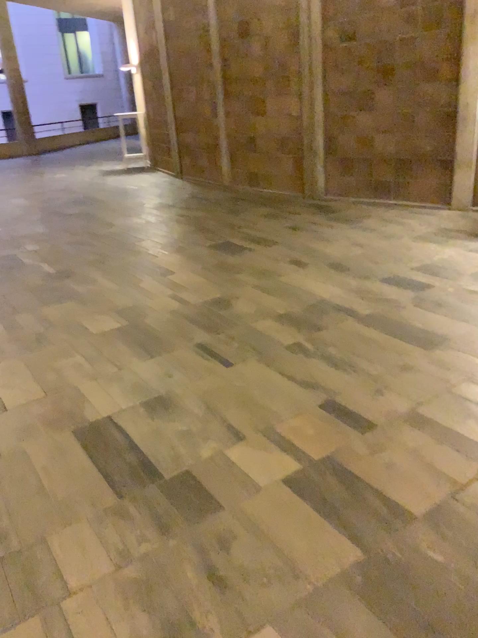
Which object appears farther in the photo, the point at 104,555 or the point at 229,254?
the point at 229,254

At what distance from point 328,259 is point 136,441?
8.91 ft

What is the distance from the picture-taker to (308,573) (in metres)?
1.65

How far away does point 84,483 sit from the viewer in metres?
2.14

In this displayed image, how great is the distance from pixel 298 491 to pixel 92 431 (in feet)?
3.39

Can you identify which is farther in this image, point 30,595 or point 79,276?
point 79,276

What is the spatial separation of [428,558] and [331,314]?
6.54 ft

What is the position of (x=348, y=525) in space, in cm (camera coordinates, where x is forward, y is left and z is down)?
(181, -38, 73)

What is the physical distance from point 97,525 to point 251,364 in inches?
51.0

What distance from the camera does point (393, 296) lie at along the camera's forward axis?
12.2 ft

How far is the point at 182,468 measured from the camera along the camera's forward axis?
7.13 ft

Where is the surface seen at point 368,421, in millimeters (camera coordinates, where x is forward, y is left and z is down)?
(2369, -584, 488)

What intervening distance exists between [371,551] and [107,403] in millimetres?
1492

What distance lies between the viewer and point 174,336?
3.38 meters

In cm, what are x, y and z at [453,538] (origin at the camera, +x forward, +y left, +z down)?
(174, -71, 74)

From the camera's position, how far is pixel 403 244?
15.8 ft

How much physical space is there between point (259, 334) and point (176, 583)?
5.99ft

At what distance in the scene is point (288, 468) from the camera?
2.11 m

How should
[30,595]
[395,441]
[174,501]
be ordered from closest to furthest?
[30,595] < [174,501] < [395,441]

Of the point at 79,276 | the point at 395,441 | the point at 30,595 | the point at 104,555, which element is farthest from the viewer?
the point at 79,276

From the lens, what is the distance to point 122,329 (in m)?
3.56

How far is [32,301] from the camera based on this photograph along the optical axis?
4.19 metres
